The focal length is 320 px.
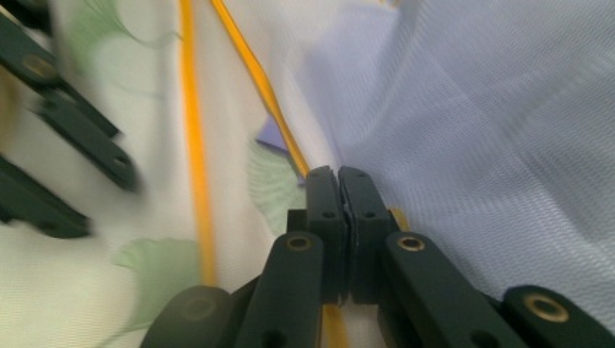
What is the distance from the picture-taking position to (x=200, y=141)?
0.136m

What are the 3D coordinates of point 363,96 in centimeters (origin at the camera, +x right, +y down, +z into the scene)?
(2.3, -3.1, 12.7)

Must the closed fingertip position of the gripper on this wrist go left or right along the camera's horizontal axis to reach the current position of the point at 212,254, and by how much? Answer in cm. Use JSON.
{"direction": "left", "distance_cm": 4.4}

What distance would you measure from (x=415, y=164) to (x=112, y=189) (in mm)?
120

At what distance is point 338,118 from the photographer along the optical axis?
12.5 centimetres

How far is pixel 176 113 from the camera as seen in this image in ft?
0.463

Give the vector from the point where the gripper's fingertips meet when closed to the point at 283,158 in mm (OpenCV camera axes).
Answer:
(-18, -12, 5)

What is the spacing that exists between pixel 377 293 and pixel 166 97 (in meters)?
0.124

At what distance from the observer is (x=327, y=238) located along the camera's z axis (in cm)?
7.7

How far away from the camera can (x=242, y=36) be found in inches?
6.15

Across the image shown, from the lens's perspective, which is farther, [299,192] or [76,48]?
[76,48]

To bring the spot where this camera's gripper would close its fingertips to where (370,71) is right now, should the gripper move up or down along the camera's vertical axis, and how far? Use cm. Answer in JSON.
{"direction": "up", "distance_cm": 4.9}

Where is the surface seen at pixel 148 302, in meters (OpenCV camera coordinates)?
(-0.055, 0.045, 0.109)

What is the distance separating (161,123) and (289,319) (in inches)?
4.64

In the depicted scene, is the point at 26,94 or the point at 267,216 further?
the point at 26,94

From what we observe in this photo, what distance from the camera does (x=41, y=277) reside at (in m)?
0.117

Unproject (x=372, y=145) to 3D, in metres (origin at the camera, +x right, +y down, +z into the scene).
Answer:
(0.023, -0.010, 0.113)

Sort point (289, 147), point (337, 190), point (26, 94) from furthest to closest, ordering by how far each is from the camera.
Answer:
1. point (26, 94)
2. point (289, 147)
3. point (337, 190)

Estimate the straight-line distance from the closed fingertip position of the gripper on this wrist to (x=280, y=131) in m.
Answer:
0.030

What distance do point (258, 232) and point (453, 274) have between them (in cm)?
7.4

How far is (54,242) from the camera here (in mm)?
123

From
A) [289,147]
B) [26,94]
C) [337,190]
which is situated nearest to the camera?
[337,190]

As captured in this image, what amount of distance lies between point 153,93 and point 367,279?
12.7cm

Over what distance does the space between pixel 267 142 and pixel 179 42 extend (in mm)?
82

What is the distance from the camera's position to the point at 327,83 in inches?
5.28

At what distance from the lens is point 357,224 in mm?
77
